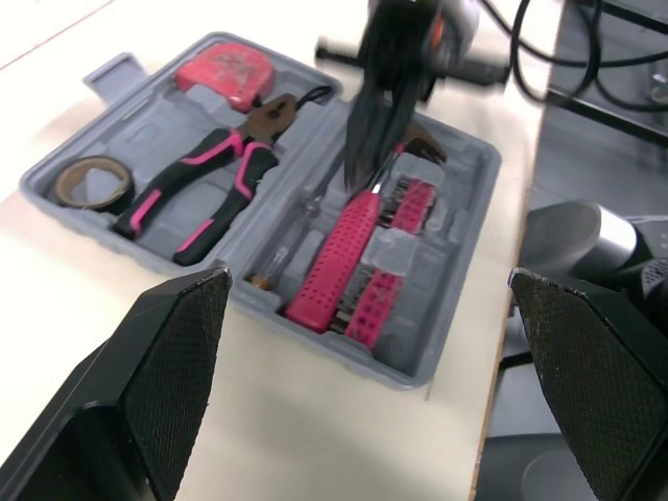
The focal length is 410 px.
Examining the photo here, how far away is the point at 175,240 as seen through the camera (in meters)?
0.231

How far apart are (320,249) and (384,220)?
0.046m

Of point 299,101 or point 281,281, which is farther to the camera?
point 299,101

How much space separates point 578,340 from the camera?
0.075 m

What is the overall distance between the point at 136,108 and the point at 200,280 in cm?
24.1

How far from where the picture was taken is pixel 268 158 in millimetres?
267

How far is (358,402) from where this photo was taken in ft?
0.666

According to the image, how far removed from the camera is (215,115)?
0.284 m

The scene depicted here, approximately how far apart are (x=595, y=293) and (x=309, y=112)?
0.255 m

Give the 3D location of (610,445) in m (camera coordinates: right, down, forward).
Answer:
(0.045, 0.032, 0.066)

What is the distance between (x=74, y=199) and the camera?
234 mm

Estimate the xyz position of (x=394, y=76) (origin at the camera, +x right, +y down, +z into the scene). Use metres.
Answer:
(0.033, -0.095, 0.226)

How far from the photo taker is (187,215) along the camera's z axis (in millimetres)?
240

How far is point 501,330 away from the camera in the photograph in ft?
0.780

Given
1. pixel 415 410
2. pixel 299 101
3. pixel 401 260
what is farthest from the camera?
pixel 299 101

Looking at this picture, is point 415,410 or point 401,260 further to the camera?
point 401,260

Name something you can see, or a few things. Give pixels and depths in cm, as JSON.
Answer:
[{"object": "hammer", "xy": [339, 256], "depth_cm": 23.3}, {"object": "tool case", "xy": [418, 360], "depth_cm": 21.1}]
